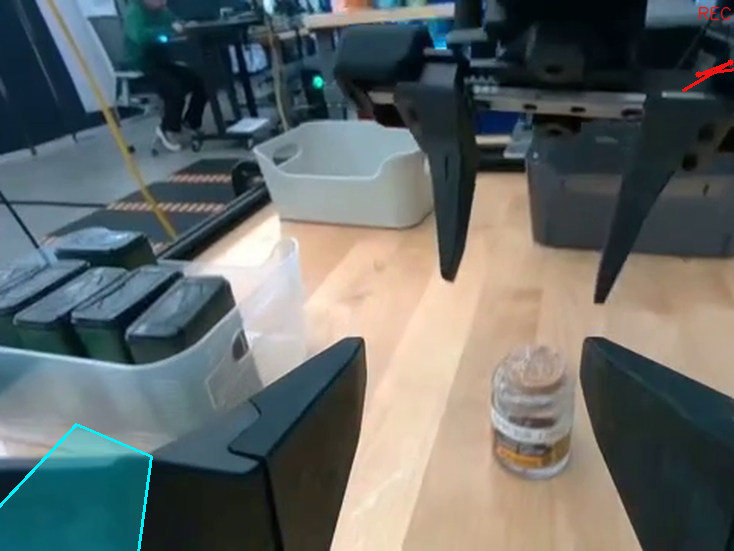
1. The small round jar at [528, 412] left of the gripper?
no
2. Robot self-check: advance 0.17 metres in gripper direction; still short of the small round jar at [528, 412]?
no
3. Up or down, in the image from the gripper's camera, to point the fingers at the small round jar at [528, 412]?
To face the small round jar at [528, 412] head-on, the arm should shift in its camera frame down.
